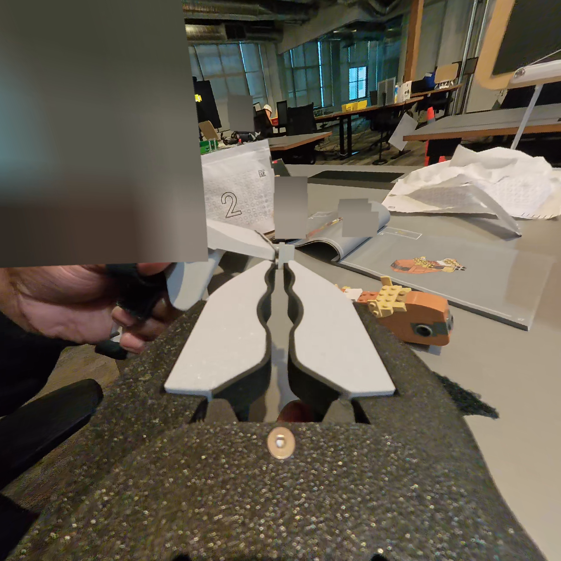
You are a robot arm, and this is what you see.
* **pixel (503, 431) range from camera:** 5.6 in.
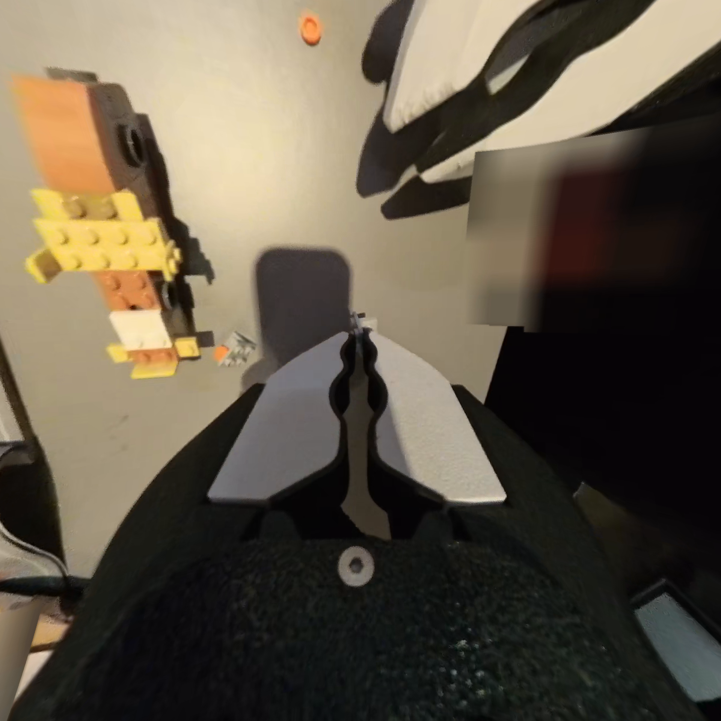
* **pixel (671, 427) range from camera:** 7.0 in.
